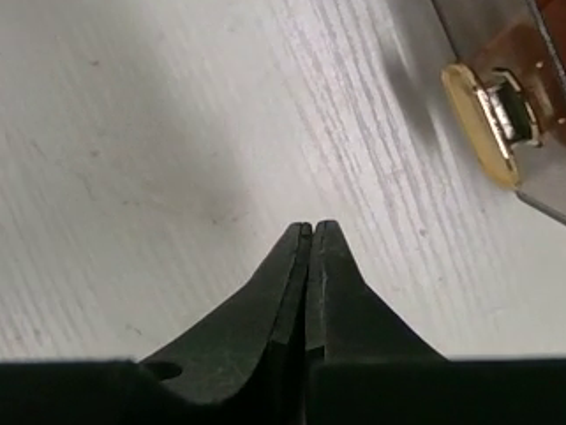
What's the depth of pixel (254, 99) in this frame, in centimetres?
About 22 centimetres
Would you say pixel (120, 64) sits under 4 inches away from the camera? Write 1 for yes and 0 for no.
0
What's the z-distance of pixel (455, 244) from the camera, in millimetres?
About 239 millimetres
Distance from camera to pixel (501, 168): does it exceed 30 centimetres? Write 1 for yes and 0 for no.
0
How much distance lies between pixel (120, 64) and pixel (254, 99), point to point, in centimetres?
About 4 centimetres
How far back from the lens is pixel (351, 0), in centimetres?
About 22 centimetres
